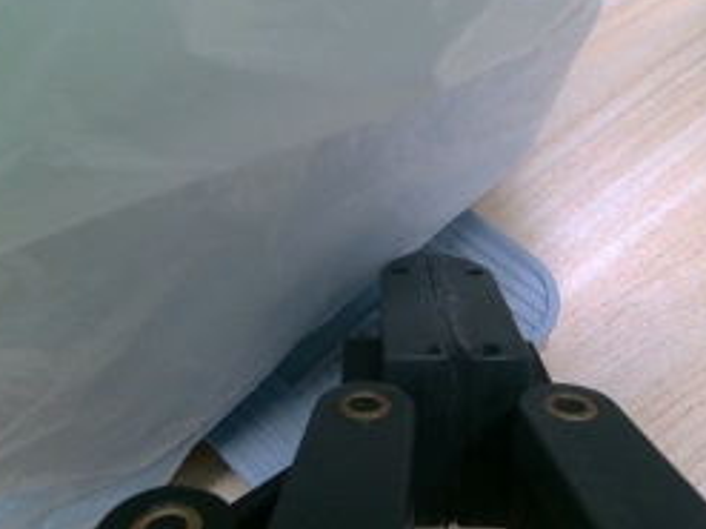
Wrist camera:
<question>What depth would a depth sensor at the camera report for the point at x=604, y=327?
(A) 123 mm (B) 36 mm (C) 20 mm (D) 67 mm</question>
<answer>A</answer>
<question>For this image, is the point at x=172, y=293 less than 100 mm away from the camera?
(A) No (B) Yes</question>
<answer>B</answer>
<question>Estimate how far from the lens the point at x=701, y=290 is.
(A) 233 mm (B) 832 mm (C) 441 mm (D) 124 mm</question>
<answer>D</answer>
<question>What's the z-distance of the point at x=115, y=450 from the camera?
(A) 85 mm (B) 140 mm</question>
<answer>A</answer>
<question>Compute the depth of the point at x=433, y=510 in camera coordinates.
(A) 130 mm (B) 78 mm</question>
<answer>B</answer>
<question>What's the distance from my viewpoint to the point at x=541, y=421?
(A) 67 mm (B) 116 mm (C) 352 mm (D) 202 mm</question>
<answer>A</answer>
<question>I'd like the distance from the camera to the point at x=661, y=170.
(A) 70 mm (B) 146 mm</question>
<answer>B</answer>
